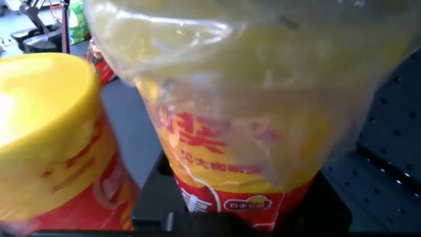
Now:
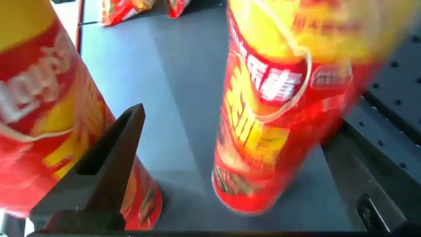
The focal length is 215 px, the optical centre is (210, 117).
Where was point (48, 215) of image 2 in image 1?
on the gripper
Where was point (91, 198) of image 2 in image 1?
on the gripper
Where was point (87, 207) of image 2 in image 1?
on the gripper
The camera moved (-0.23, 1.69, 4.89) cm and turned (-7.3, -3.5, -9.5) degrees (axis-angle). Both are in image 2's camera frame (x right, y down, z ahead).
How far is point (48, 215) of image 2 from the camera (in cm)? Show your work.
In image 1: it moves with the camera, so can't triangulate
Estimated depth ≈ 6.2 cm
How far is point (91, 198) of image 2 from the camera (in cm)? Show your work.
In image 1: it moves with the camera, so can't triangulate
Estimated depth ≈ 6.9 cm
